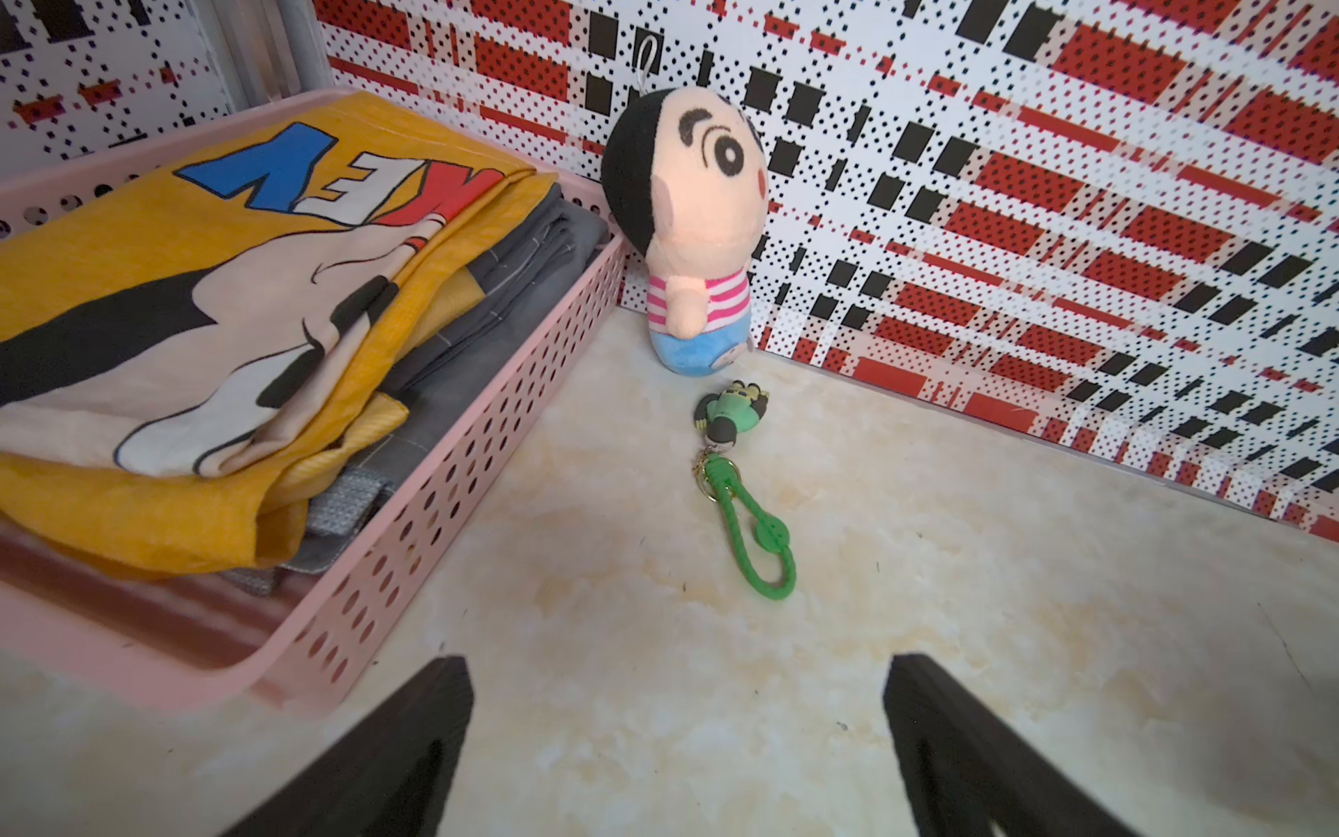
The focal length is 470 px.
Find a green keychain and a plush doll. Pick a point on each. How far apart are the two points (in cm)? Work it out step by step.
Green keychain: pixel (727, 413), depth ≈ 32.7 cm
Plush doll: pixel (685, 167), depth ≈ 25.7 cm
Offset across the image ≈ 13.0 cm
Depth offset = 32.7 − 25.7 = 7.0 cm
Distance = √(offset across the image² + depth offset²) = √(13.0² + 7.0²) = 14.8 cm
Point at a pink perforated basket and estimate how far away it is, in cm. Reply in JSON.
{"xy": [216, 632], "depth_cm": 19.8}
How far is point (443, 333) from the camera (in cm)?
24.8
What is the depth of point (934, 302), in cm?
41.0
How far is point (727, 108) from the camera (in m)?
0.280
